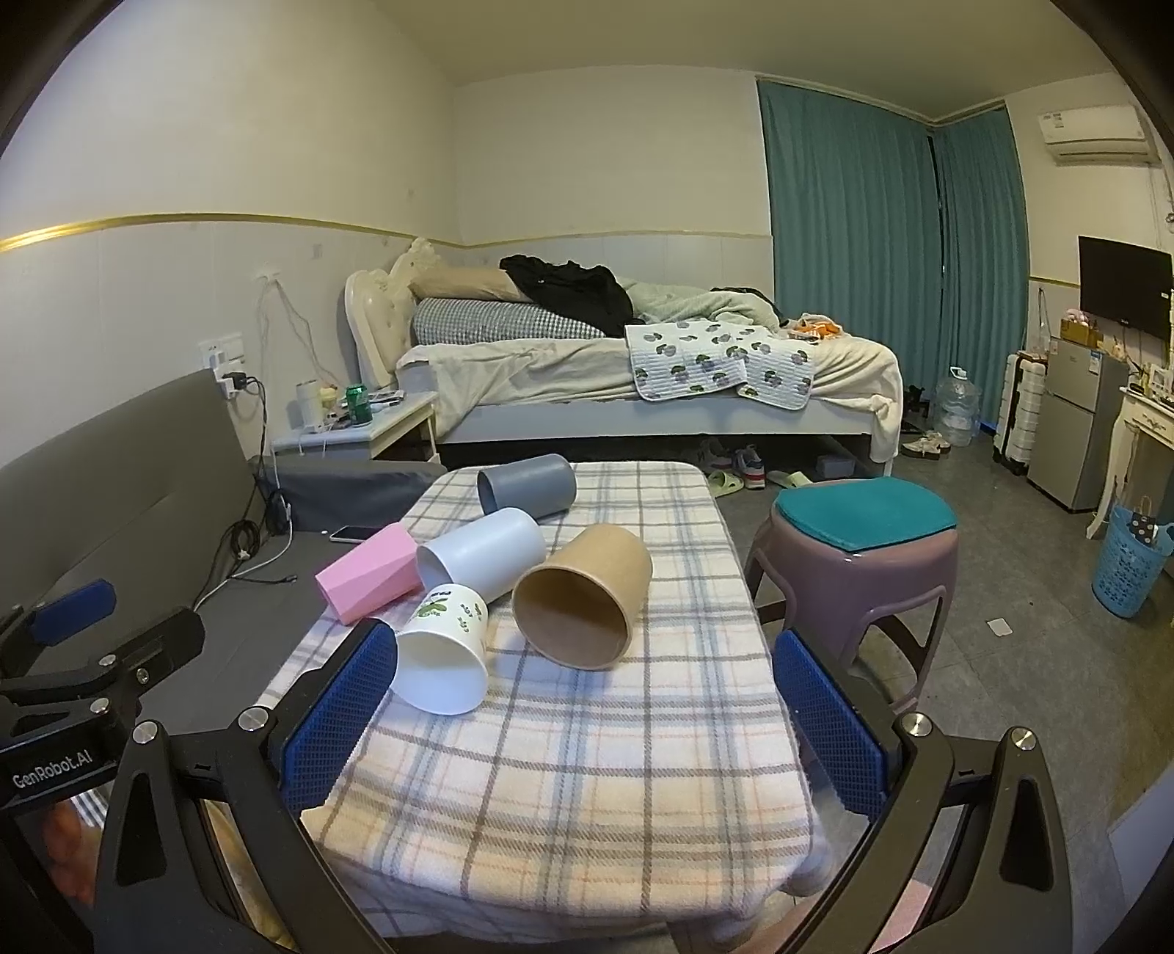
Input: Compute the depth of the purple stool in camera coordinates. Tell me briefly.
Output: Estimated at 50.7 cm.
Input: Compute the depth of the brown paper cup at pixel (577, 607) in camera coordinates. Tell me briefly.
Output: Estimated at 37.0 cm.
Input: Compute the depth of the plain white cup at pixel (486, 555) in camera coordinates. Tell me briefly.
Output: Estimated at 36.4 cm.
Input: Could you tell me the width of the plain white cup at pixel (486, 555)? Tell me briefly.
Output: The plain white cup at pixel (486, 555): about 6.7 cm.
